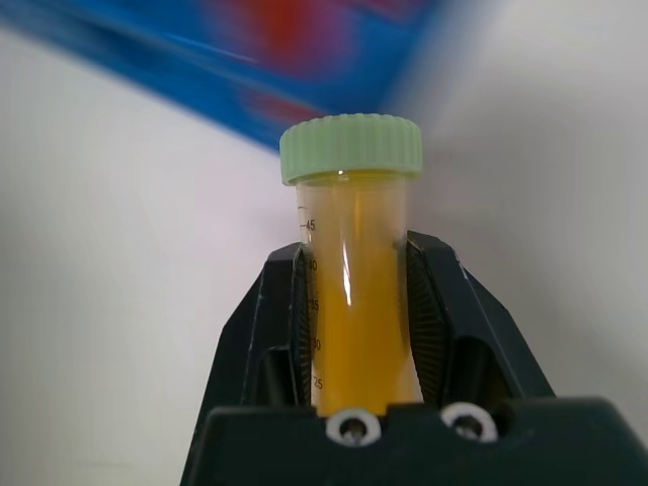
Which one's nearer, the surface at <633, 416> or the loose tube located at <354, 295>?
the loose tube located at <354, 295>
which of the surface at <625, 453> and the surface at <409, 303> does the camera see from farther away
the surface at <409, 303>
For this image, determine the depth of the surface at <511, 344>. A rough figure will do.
6 centimeters
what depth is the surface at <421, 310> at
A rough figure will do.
8 centimeters
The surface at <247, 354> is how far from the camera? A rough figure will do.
6 centimeters
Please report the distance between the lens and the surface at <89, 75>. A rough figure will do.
19 centimeters
